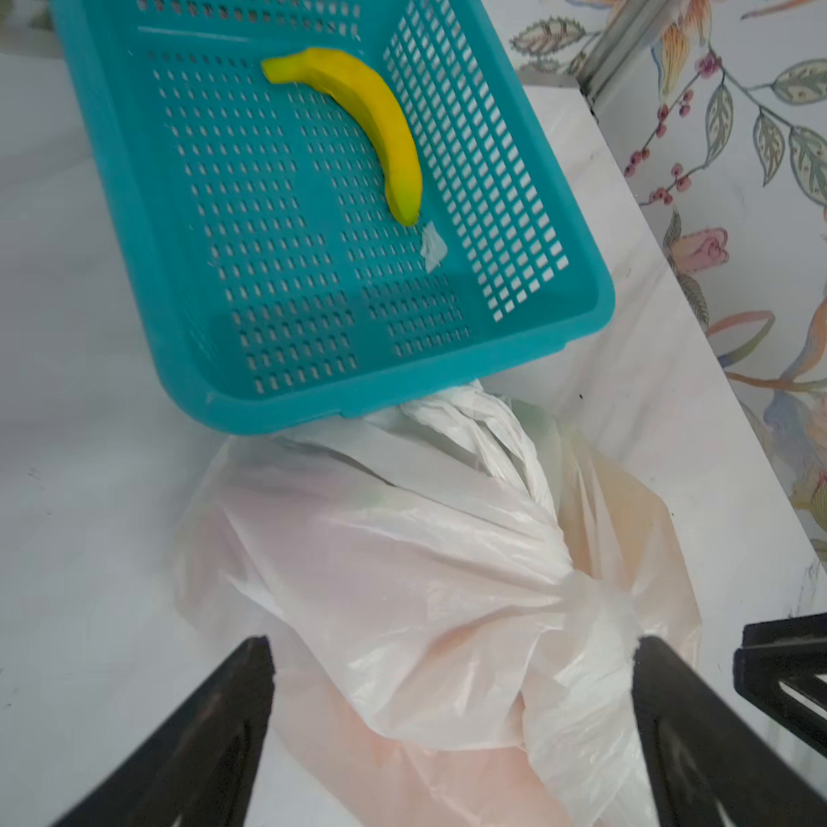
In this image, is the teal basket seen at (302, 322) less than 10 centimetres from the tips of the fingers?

Nope

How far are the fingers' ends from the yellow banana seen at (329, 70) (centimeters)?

My estimate: 40.8 centimetres.

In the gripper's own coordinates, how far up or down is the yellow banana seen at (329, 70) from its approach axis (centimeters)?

Move the gripper 14.2 centimetres up.

